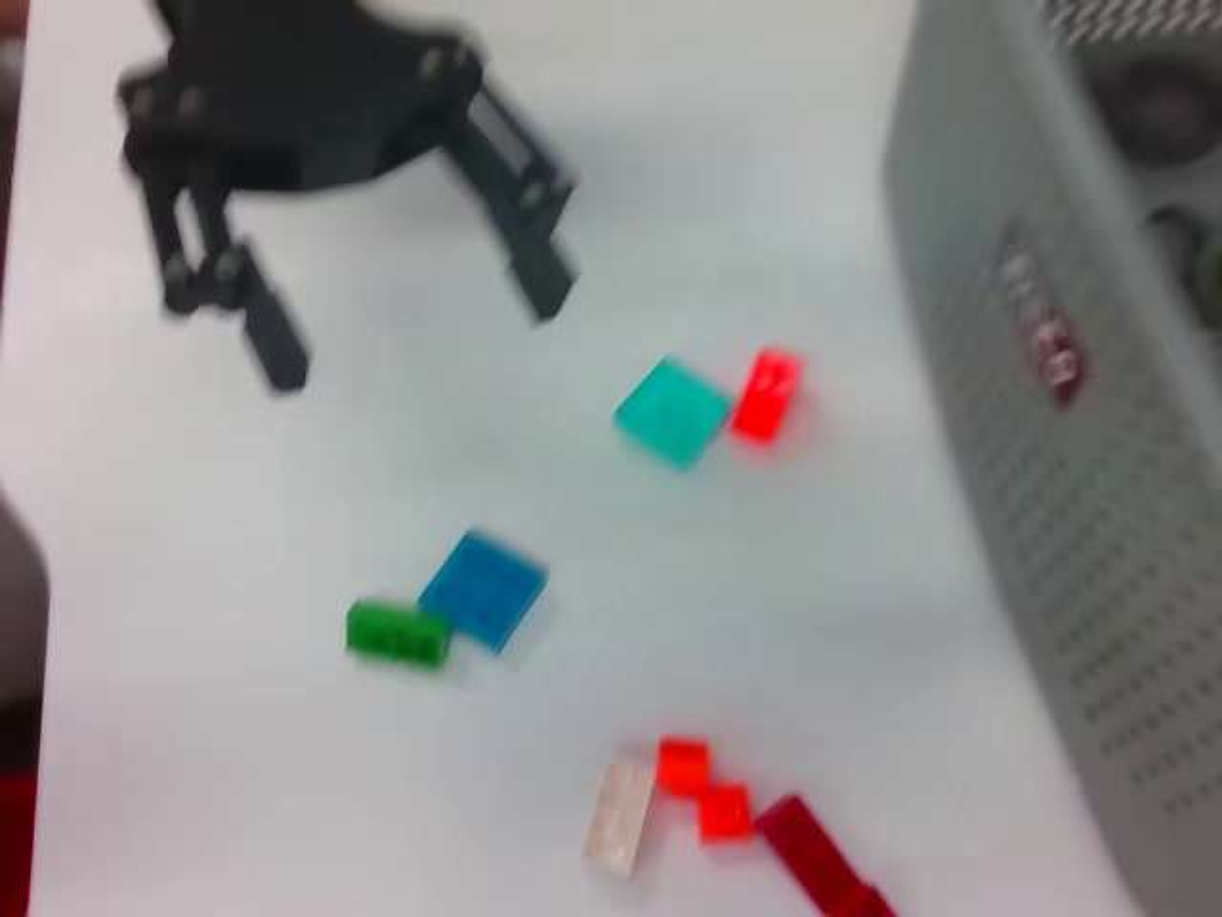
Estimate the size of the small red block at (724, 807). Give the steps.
Physical size ~ 1.4 cm
Edges: (723, 788), (726, 839)
Size in pixels = sqrt((726 - 723)**2 + (839 - 788)**2) = 51 px
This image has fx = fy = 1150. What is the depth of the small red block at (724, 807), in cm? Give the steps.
Depth = focal length * physical size / size in pixels = 1150 * 1.4 / 51 = 31.6 cm
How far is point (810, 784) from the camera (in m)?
0.35
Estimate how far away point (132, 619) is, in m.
0.38
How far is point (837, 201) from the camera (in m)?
0.46
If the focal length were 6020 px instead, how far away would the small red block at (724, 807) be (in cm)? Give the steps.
Depth = focal length * physical size / size in pixels = 6020 * 1.4 / 51 = 165.3 cm
